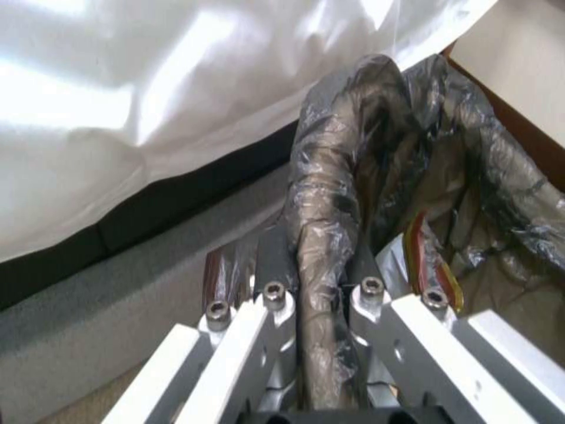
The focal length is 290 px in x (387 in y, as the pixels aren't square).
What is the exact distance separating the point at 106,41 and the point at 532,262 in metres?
0.272

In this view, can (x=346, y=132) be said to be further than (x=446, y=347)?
Yes

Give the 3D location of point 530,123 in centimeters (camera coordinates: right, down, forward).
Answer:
(50.6, -14.0, 58.9)

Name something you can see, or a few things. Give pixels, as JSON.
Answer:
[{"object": "dark bag liner", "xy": [329, 194]}]

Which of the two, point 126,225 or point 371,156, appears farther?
point 126,225

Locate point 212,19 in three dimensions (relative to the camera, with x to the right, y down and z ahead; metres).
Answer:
(-0.051, -0.107, 0.212)

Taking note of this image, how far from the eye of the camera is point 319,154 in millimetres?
133

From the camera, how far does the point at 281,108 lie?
0.303 m

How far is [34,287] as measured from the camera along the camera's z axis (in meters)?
0.349

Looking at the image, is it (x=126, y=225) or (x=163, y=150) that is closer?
(x=163, y=150)

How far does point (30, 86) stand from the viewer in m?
0.168

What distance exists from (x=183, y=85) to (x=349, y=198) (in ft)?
0.518

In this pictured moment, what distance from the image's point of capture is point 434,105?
0.524ft

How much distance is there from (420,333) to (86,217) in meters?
0.261

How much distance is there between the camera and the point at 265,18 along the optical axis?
23.6 centimetres

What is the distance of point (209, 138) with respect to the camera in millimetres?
269

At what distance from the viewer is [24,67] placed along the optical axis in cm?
16.3

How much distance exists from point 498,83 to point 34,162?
76.6 cm
